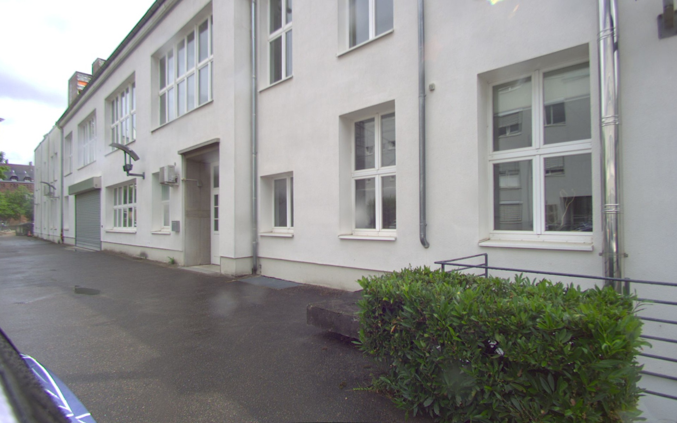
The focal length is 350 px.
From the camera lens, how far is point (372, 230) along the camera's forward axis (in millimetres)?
7694

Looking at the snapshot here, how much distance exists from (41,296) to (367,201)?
7.28m

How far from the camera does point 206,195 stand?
37.2 ft

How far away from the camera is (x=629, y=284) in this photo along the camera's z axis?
3.85 metres

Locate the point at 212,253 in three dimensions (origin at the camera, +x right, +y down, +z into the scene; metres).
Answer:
(-3.85, 1.36, 11.22)

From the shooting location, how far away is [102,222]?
17.7 m

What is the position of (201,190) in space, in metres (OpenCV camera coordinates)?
(-4.20, -0.61, 11.23)

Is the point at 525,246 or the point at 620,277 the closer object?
the point at 620,277

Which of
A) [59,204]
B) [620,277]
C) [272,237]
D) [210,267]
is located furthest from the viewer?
[59,204]

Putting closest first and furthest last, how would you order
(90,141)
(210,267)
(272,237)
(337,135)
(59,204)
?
(337,135) < (272,237) < (210,267) < (90,141) < (59,204)

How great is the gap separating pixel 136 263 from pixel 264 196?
7.10 meters

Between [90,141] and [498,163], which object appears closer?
[498,163]

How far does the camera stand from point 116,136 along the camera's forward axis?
17.1m

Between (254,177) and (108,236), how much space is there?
39.8ft

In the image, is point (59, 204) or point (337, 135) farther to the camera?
point (59, 204)

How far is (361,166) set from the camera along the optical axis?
287 inches

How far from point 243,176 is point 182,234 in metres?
3.51

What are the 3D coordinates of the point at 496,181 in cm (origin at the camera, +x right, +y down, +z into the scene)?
(246, -43, 530)

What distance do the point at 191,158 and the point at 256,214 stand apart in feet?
10.9

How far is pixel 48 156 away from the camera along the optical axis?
2940 centimetres

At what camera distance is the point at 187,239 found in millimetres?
10920

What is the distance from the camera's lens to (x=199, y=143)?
1010cm

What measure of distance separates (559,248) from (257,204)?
6.64m
